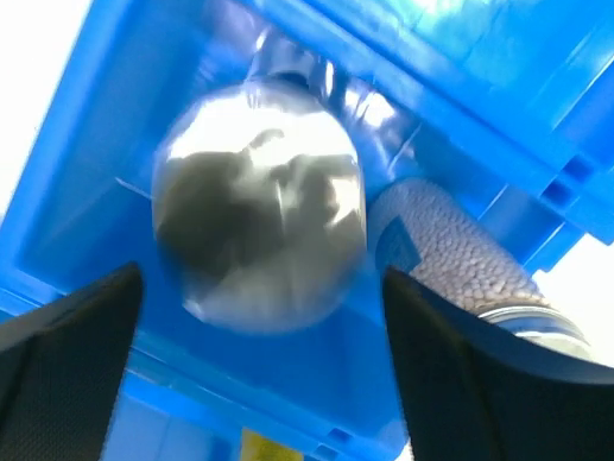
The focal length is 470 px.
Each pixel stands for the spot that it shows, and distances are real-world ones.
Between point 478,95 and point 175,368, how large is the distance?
160mm

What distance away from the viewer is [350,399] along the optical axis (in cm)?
23.7

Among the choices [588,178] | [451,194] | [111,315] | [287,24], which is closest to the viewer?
[111,315]

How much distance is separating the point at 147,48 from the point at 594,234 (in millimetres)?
191

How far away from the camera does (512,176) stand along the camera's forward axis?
169 mm

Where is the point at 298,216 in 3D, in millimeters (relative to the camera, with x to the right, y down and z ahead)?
(-2, -4, 126)

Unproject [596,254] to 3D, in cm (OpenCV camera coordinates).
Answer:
(18.7, 1.6, 31.0)

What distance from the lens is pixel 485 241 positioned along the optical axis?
20.8cm

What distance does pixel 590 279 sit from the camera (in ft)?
1.042

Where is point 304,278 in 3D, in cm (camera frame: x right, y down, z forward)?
(-0.1, 1.4, 13.2)

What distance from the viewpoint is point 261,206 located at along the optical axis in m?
0.124

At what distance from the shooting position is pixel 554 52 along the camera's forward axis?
25.5 cm

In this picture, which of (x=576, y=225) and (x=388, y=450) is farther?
(x=388, y=450)

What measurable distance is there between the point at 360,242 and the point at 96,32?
10.7cm

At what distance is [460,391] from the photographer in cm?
8.7

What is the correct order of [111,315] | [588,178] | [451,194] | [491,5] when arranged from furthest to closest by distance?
1. [451,194]
2. [491,5]
3. [588,178]
4. [111,315]

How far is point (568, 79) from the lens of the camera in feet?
0.856

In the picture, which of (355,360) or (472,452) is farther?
(355,360)

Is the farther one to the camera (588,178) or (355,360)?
(355,360)

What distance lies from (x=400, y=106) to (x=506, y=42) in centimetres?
13.3

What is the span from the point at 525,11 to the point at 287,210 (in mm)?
203

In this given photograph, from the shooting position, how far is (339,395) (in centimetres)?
23.5

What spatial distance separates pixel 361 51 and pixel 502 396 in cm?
11.5
